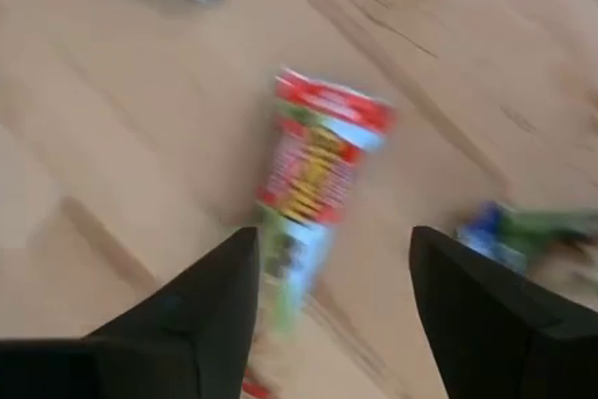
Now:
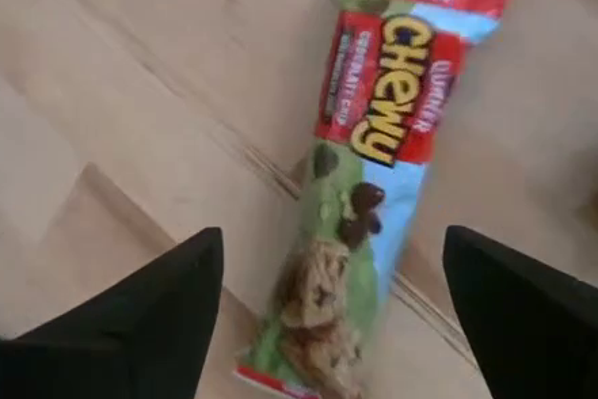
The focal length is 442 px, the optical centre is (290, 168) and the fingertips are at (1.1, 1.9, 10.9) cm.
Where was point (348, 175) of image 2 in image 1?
[278, 229]
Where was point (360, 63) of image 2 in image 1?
[289, 154]
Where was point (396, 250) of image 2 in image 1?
[309, 281]
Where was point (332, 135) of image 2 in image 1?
[268, 202]
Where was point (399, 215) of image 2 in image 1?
[312, 259]
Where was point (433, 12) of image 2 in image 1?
[341, 126]
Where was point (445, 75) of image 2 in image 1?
[346, 170]
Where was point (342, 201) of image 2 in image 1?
[273, 247]
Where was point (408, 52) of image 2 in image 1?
[323, 151]
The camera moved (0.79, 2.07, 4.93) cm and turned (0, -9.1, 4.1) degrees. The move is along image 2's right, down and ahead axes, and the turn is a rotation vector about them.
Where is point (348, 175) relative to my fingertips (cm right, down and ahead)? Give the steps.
Same point in image 1: (278, 229)
Lens distortion: small
With the camera's turn undone = (278, 229) rotated by (0, 9.1, -4.1) degrees = (353, 228)
Parallax in y = 228 - 175 = 53 px
Pixels from centre = 228 - 168 = 60 px
Depth = (focal length * move down - pixels from centre * move ahead) / parallax = (442 * 2.07 - 60 * 4.93) / 53 = (914.94 - 295.8) / 53 = 619.14 / 53 = 11.7 cm
Right of the camera = (x - centre x) * depth / focal length = (348 - 290) * 11.7 / 442 = 1.5 cm
Down from the camera = (y - centre y) * depth / focal length = (175 - 168) * 11.7 / 442 = 0.2 cm
From the fingertips = (right, down, depth) - fingertips = (1.5, 0.2, 11.7) - (1.1, 1.9, 10.9) = (0.4, -1.7, 0.8) cm
Would closing now pinch that exact spot? maybe
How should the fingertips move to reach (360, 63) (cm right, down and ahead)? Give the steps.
Same point in image 1: (289, 154)
Lens distortion: small
With the camera's turn undone = (289, 154) rotated by (0, 9.1, -4.1) degrees = (359, 151)
Parallax in y = 151 - 63 = 88 px
Pixels from centre = 151 - 168 = -17 px
Depth = (focal length * move down - pixels from centre * move ahead) / parallax = (442 * 2.07 - (-17) * 4.93) / 88 = (914.94 - (-83.81)) / 88 = 998.75 / 88 = 11.3 cm
Right of the camera = (x - centre x) * depth / focal length = (360 - 290) * 11.3 / 442 = 1.8 cm
Down from the camera = (y - centre y) * depth / focal length = (63 - 168) * 11.3 / 442 = -2.7 cm
From the fingertips = (right, down, depth) - fingertips = (1.8, -2.7, 11.3) - (1.1, 1.9, 10.9) = (0.7, -4.6, 0.4) cm
Would closing now pinch that exact spot? no
